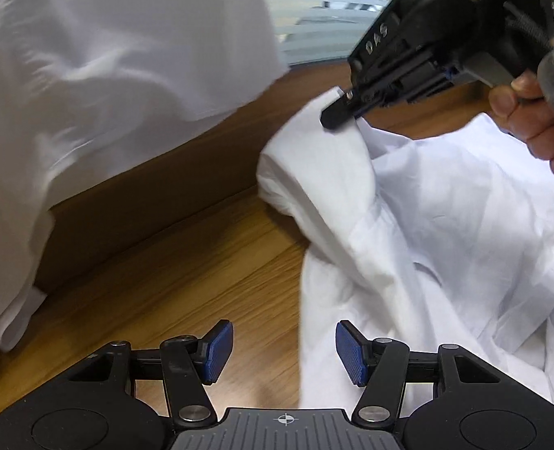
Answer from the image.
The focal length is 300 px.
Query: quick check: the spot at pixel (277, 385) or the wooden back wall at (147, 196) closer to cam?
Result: The spot at pixel (277, 385) is closer to the camera.
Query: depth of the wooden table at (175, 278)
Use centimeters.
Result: Its depth is about 27.3 centimeters.
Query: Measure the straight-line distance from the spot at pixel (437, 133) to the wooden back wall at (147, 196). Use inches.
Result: Roughly 19.5 inches.
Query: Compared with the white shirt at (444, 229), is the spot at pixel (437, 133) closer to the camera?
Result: No.
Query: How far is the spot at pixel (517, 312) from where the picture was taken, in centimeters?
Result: Its depth is about 21.5 centimeters.
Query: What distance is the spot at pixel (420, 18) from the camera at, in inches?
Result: Approximately 4.5 inches.
